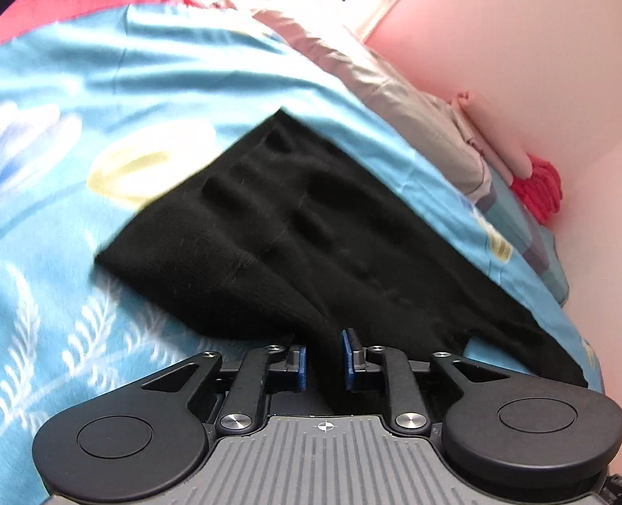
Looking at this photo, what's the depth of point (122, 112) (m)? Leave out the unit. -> 0.191
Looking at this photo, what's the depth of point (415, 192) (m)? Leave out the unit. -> 0.390
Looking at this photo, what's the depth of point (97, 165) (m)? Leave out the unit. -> 0.154
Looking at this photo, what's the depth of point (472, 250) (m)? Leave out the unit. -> 0.399
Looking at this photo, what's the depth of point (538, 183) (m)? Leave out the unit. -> 1.145
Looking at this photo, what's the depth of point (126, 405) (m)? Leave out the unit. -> 0.059
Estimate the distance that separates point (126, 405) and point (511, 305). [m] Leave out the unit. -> 0.465
